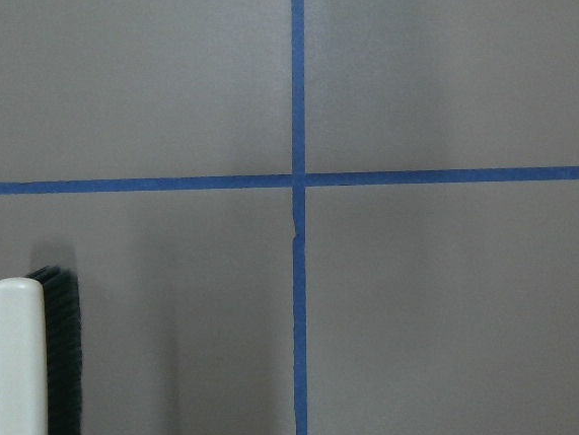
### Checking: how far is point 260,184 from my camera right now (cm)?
Somewhere near 37.0 centimetres.

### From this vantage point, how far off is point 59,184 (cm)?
I'd estimate 38.4 centimetres.

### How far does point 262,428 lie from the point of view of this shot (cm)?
Roughly 35.7 centimetres from the viewpoint.

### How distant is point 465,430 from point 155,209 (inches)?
Around 11.4 inches, point to point.

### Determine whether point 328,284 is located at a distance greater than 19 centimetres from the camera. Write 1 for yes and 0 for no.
1

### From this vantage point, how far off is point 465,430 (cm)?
34.4 centimetres, roughly.

